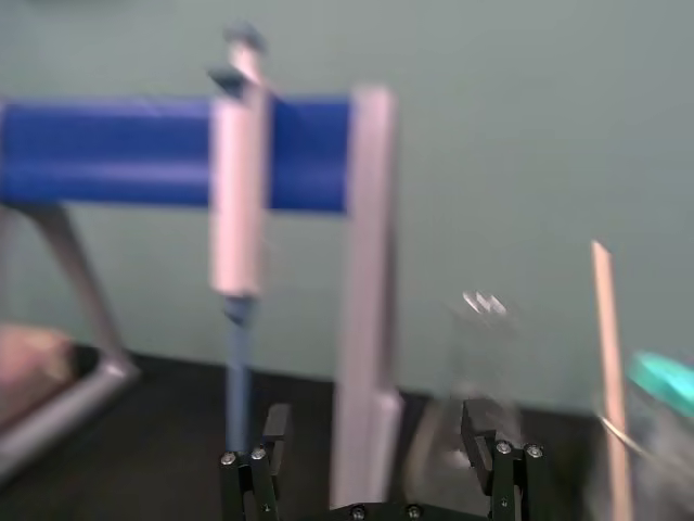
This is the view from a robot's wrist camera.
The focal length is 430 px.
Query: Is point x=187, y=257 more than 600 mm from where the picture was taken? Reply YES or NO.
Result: YES
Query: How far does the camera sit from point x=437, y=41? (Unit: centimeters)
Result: 55.3 cm
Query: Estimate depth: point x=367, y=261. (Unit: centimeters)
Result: 23.7 cm
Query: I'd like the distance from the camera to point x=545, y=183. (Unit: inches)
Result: 22.6 in
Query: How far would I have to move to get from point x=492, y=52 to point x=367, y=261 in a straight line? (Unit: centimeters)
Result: 44.0 cm
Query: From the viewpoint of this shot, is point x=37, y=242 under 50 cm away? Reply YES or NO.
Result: NO
